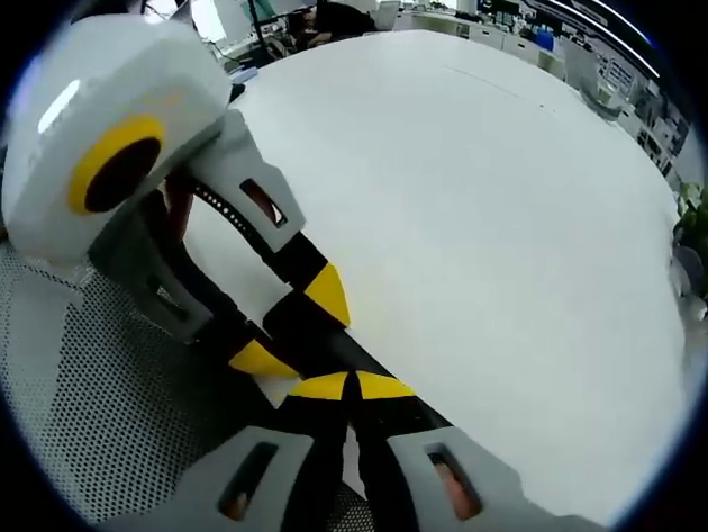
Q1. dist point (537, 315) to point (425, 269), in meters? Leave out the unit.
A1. 0.097

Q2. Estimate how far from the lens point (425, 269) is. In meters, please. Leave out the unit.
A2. 0.162

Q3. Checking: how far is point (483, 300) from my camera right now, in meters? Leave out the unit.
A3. 0.146

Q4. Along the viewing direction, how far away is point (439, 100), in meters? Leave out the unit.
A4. 0.269

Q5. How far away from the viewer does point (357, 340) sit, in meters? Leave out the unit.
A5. 0.146

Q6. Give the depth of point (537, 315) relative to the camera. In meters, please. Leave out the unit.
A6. 0.134

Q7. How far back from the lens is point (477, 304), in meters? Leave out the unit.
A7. 0.146

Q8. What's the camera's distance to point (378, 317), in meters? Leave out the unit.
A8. 0.151

